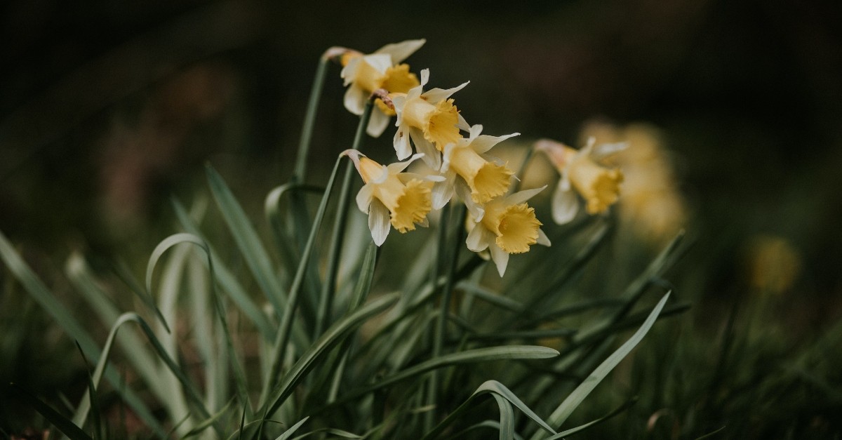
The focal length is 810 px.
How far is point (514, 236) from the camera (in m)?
0.38
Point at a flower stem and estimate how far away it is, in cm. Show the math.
Position in the image: (338, 231)
Edges: (316, 337), (369, 100)
Size in the image = sqrt((369 - 316)**2 + (337 - 100)**2) = 243 px
True size ~ 12.2 cm
Depth = focal length * true size / size in the image = 810 * 12.2 / 243 = 40.7 cm
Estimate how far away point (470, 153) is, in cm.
36.4
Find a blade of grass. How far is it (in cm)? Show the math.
Position in the image: (245, 241)
Edges: (209, 165), (283, 309)
Size in the image = sqrt((283 - 209)**2 + (309 - 165)**2) = 162 px
True size ~ 8.9 cm
Depth = focal length * true size / size in the image = 810 * 8.9 / 162 = 44.5 cm
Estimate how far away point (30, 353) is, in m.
0.55
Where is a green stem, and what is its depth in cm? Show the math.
Position in the image: (297, 290)
Edges: (262, 403), (339, 157)
Size in the image = sqrt((339 - 262)**2 + (403 - 157)**2) = 258 px
True size ~ 12.8 cm
Depth = focal length * true size / size in the image = 810 * 12.8 / 258 = 40.2 cm
